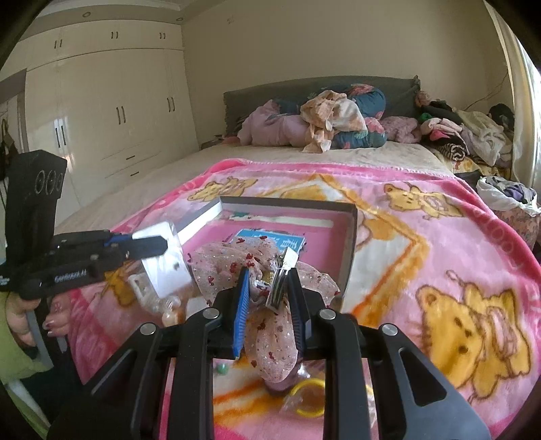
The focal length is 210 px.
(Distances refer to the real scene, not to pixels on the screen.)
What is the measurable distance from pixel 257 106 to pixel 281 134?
3.293 feet

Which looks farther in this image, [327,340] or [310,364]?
[310,364]

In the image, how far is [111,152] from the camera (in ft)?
5.599

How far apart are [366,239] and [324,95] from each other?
1168 millimetres

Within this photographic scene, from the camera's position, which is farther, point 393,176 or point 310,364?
point 393,176

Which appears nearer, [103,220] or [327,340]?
[327,340]

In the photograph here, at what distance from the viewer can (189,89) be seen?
245.2 cm

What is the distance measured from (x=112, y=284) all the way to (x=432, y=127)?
1.814m

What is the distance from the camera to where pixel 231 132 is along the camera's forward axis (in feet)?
7.449

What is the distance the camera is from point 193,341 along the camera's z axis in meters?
0.060

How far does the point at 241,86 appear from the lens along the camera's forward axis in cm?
216.2

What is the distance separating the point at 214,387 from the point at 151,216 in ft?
1.558

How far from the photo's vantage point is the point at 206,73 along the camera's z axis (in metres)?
2.228

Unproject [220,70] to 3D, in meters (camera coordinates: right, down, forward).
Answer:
(-0.636, -1.988, 2.137)

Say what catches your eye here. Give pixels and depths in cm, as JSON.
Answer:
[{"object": "blanket", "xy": [440, 244], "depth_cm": 26.3}]

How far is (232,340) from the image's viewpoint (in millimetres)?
66

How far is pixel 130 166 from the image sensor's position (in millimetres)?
1968

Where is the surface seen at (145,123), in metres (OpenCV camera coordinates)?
(-1.519, -1.230, 2.022)
